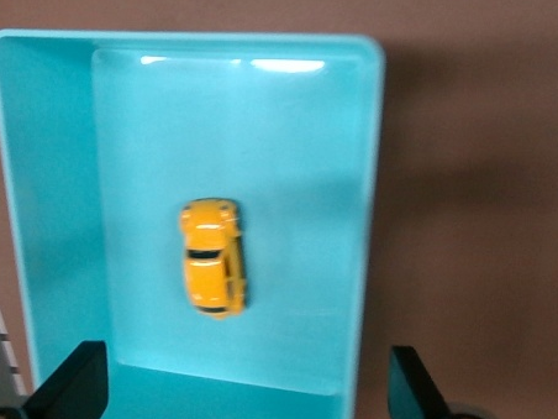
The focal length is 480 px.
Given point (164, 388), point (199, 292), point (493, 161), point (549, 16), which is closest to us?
point (549, 16)

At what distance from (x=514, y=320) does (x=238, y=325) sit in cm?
23.4

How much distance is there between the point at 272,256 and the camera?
1.350ft

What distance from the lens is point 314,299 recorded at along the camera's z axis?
41.7 cm

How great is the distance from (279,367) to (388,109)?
0.250 meters

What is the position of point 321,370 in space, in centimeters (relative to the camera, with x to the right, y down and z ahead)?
(3.8, 14.5, 43.7)

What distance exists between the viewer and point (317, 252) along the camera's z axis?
40.3 cm

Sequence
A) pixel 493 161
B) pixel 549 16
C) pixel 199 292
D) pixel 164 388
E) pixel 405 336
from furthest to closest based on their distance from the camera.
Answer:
pixel 164 388
pixel 405 336
pixel 199 292
pixel 493 161
pixel 549 16

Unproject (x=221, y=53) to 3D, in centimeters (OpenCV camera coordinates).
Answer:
(-4.4, -12.0, 36.5)

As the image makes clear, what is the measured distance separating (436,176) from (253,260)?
166 mm

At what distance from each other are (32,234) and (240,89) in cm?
19.0

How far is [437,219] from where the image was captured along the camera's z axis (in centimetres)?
37.8

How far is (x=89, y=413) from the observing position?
0.140m

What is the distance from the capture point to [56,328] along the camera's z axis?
0.391 metres

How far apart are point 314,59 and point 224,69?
71 mm

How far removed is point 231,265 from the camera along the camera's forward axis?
0.389 meters

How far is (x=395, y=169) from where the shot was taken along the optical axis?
371mm

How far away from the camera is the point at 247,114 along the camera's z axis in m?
0.378

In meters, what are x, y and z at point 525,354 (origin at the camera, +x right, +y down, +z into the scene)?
(0.204, 0.120, 0.399)

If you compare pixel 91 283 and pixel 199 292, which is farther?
pixel 91 283

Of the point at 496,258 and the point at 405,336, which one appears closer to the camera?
the point at 496,258

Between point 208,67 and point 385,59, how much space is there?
0.449 ft

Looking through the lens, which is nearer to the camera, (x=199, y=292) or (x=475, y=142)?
(x=475, y=142)
